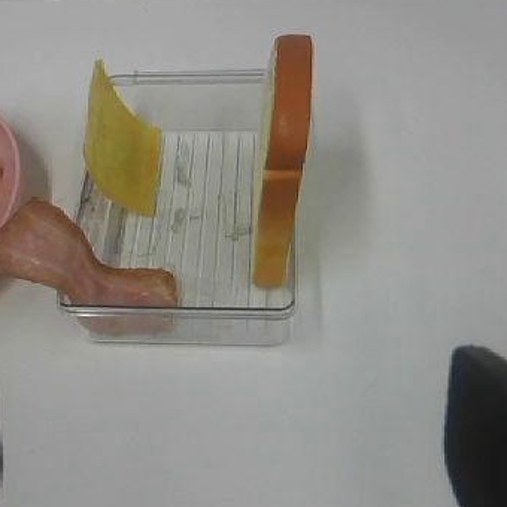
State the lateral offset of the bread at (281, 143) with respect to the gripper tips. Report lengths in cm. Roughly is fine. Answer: Right 4 cm
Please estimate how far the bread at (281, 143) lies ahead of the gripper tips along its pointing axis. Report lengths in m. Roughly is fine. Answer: 0.25 m
